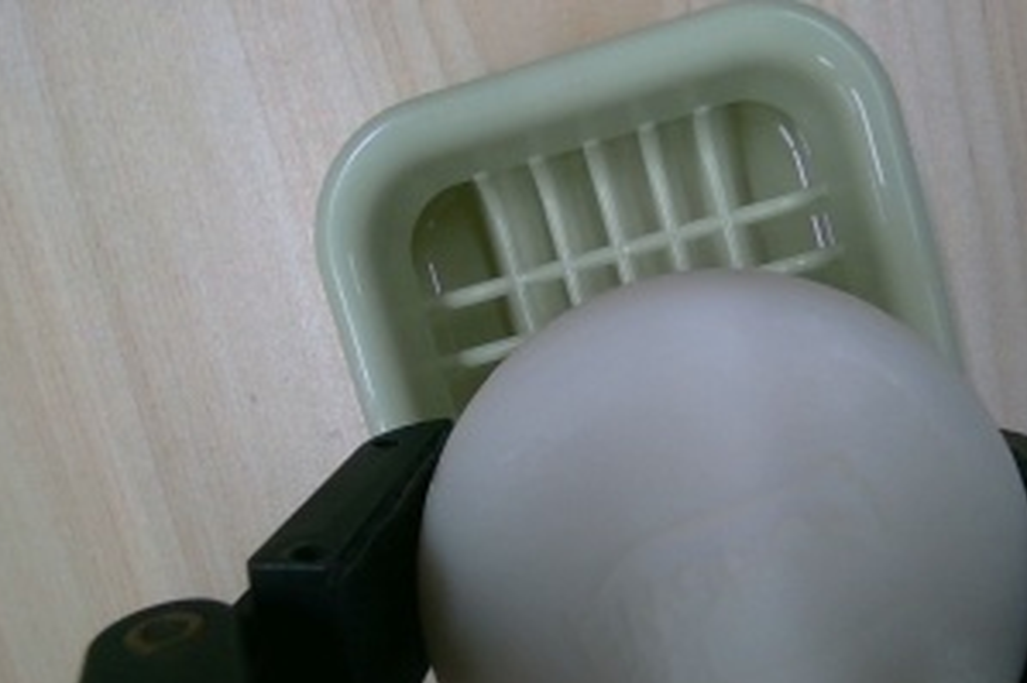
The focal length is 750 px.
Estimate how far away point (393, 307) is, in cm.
10.8
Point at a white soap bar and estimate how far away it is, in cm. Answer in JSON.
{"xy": [729, 550], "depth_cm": 6.2}
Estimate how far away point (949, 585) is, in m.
0.07
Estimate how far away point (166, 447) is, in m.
0.14
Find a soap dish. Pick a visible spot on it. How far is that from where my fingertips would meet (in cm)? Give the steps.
Where the fingertips would meet: pixel (689, 454), depth: about 11.2 cm
Soap dish: pixel (372, 207), depth: about 10.4 cm
Forward = object depth - fingertip depth = 10.4 - 11.2 = -0.8 cm
Right of the fingertips: about -4.5 cm
Down from the fingertips: about -3.5 cm
Distance = sqrt(forward^2 + right^2 + down^2) = sqrt((-0.8)^2 + (-4.5)^2 + (-3.5)^2) = 5.8 cm
